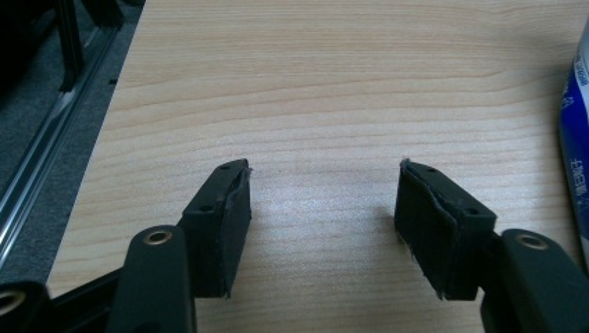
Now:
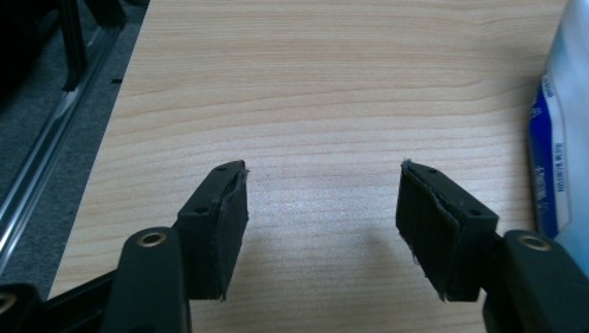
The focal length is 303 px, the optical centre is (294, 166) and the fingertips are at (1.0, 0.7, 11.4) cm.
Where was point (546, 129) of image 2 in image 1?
[581, 119]
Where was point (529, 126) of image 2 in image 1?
[561, 117]
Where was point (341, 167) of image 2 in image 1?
[358, 162]
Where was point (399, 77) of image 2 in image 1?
[416, 67]
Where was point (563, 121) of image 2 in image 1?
out of view
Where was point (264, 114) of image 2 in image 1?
[274, 106]
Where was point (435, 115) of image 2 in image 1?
[457, 107]
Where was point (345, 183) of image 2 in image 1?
[363, 179]
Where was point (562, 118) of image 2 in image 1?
out of view
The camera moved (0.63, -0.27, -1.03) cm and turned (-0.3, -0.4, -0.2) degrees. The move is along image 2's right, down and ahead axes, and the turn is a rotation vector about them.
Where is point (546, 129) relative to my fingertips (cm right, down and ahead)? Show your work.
Match in image 1: (581, 119)
Lens distortion: small
Corrected for the turn = (581, 119) rotated by (0.3, 0.4, 0.2) degrees = (585, 118)
Disparity in x = 585 - 546 = 39 px
Pixels from centre = 585 - 294 = 291 px
Depth = (focal length * move right - pixels from centre * move ahead) / disparity = (303 * 0.63 - 291 * (-1.03)) / 39 = (190.89 - (-299.73)) / 39 = 490.62 / 39 = 12.6 cm
Right of the camera = (x - centre x) * depth / focal length = (546 - 294) * 12.6 / 303 = 10.5 cm
Down from the camera = (y - centre y) * depth / focal length = (129 - 166) * 12.6 / 303 = -1.5 cm
From the fingertips = (right, down, depth) - fingertips = (10.5, -1.5, 12.6) - (1.0, 0.7, 11.4) = (9.5, -2.2, 1.2) cm
Between the fingers? no
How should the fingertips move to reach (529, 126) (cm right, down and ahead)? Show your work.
Match in image 1: (561, 117)
Lens distortion: small
Corrected for the turn = (561, 117) rotated by (0.3, 0.4, 0.2) degrees = (565, 116)
Disparity in x = 565 - 529 = 36 px
Pixels from centre = 565 - 294 = 271 px
Depth = (focal length * move right - pixels from centre * move ahead) / disparity = (303 * 0.63 - 271 * (-1.03)) / 36 = (190.89 - (-279.13)) / 36 = 470.02 / 36 = 13.1 cm
Right of the camera: about 10.3 cm
Down from the camera: about -1.8 cm
From the fingertips = (right, down, depth) - fingertips = (10.3, -1.8, 13.1) - (1.0, 0.7, 11.4) = (9.3, -2.5, 1.7) cm
Between the fingers? no
